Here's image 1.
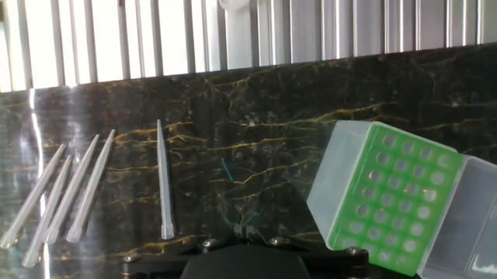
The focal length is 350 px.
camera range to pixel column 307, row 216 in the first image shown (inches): 18.0
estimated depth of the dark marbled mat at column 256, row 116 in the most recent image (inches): 17.4
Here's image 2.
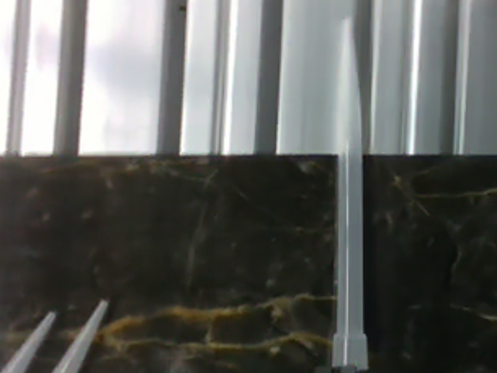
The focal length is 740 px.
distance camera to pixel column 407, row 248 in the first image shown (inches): 12.7
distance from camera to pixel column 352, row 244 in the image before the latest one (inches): 12.6
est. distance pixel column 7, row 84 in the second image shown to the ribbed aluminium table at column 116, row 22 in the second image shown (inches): 2.0
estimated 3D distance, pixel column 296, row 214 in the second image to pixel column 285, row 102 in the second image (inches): 1.9
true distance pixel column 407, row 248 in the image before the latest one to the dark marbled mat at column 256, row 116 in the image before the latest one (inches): 8.7
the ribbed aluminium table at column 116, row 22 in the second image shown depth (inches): 12.4
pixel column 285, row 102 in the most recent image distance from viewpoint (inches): 12.3
